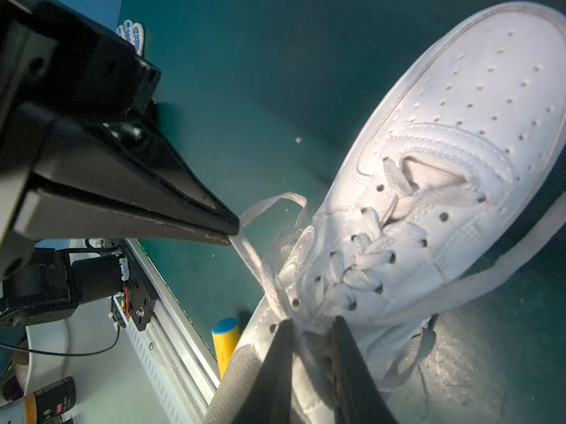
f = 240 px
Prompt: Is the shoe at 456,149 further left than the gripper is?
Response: No

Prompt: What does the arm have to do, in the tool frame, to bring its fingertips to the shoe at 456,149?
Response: Right: 6.1 centimeters, up: 5.9 centimeters, forward: 3.1 centimeters

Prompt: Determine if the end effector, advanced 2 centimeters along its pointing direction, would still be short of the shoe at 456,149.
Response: Yes

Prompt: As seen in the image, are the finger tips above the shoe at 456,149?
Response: No

